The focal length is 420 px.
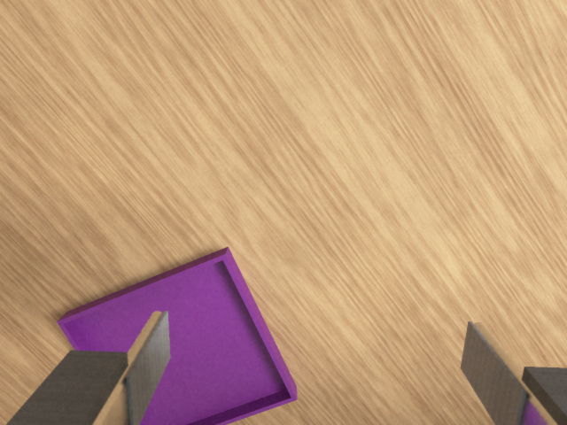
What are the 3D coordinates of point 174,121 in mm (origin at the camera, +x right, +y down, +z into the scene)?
(-70, -58, 266)

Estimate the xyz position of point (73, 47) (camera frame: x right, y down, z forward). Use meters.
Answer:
(-0.129, -0.101, 0.254)

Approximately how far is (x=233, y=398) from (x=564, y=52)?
327 mm

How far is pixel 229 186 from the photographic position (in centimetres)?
27.7

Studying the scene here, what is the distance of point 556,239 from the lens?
11.27 inches

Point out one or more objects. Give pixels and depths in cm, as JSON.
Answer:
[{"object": "tray", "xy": [205, 340], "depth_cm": 30.6}]

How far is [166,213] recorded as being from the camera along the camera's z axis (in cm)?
28.3

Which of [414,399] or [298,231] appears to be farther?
[414,399]

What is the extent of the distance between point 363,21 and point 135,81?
0.145 m

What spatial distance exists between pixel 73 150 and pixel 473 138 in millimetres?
260

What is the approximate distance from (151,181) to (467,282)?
0.230 metres

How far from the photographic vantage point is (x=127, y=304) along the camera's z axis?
11.74 inches

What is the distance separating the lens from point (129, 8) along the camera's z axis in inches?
9.78

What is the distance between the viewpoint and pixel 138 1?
24.7 cm

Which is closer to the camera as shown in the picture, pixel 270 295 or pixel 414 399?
pixel 270 295

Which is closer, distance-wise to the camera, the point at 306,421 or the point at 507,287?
the point at 507,287

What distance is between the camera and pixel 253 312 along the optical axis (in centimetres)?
28.7

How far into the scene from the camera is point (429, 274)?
294 mm
